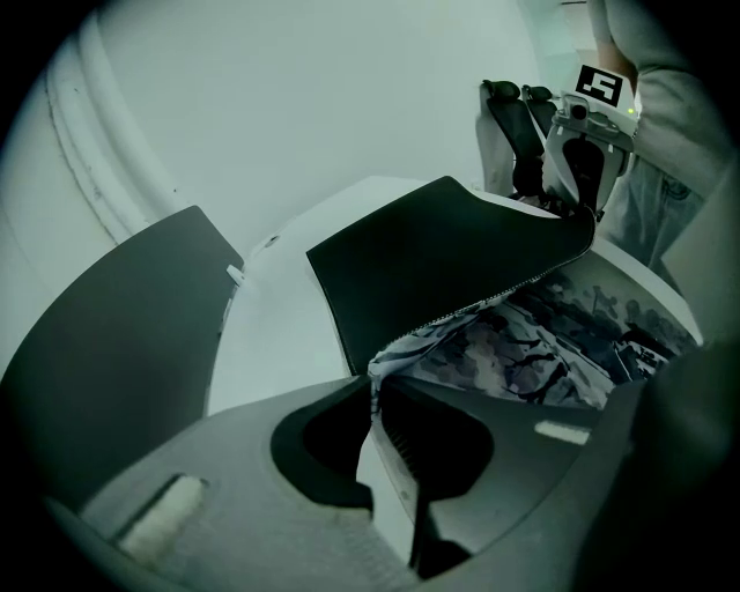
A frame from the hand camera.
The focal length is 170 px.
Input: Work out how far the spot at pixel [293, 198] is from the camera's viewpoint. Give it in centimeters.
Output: Somewhere near 64.6 centimeters.
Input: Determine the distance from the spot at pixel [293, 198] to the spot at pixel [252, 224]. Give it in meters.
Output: Looks like 0.206 meters.
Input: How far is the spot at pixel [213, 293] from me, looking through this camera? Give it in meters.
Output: It's about 0.318 meters away.
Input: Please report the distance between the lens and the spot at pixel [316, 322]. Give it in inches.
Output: The spot at pixel [316, 322] sits about 8.5 inches away.
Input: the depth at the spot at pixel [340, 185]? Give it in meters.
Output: Maybe 0.702 meters.
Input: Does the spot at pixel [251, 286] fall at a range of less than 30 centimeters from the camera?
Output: No.
